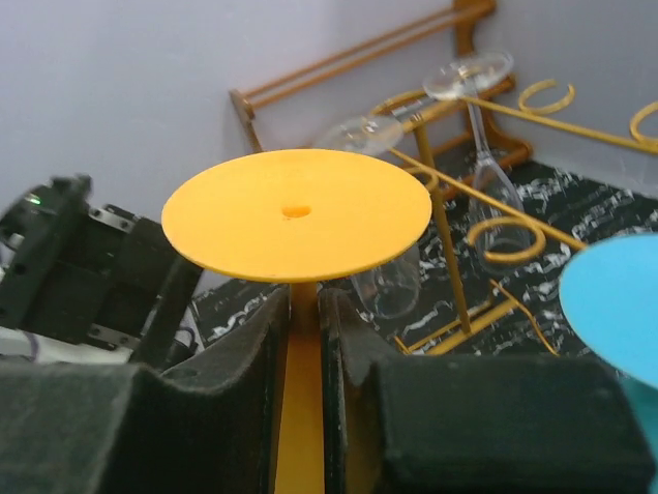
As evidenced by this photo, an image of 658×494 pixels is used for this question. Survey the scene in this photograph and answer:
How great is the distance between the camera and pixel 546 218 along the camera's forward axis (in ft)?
2.187

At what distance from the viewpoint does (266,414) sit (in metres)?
0.079

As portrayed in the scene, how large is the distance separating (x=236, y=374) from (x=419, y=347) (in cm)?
51.3

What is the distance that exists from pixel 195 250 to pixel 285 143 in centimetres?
70.4

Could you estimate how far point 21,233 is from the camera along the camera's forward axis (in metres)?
0.314

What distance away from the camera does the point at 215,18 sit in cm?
64.8

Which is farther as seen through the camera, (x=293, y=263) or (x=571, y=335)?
(x=571, y=335)

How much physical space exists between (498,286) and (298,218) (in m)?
0.537

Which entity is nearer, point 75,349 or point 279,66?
point 75,349

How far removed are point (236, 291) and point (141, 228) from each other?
49.2 cm

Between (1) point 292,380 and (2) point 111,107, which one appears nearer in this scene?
(1) point 292,380

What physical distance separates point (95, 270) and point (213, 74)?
504mm

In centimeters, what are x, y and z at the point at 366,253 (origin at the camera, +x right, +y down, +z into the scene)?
(0.9, 0.2, 10.1)

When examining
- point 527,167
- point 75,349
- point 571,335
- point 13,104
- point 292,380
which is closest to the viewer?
point 292,380

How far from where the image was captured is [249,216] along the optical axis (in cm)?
11.4

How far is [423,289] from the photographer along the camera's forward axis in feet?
2.066

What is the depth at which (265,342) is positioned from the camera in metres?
0.092

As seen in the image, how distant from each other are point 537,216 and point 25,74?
811 mm

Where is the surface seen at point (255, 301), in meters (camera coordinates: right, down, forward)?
(-0.134, 0.099, 0.735)

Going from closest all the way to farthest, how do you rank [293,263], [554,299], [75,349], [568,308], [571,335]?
[293,263], [568,308], [75,349], [571,335], [554,299]

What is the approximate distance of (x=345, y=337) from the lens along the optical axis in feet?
0.310

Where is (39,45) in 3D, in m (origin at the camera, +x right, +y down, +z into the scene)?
(-0.408, -0.284, 0.571)

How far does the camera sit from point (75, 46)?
1.929ft
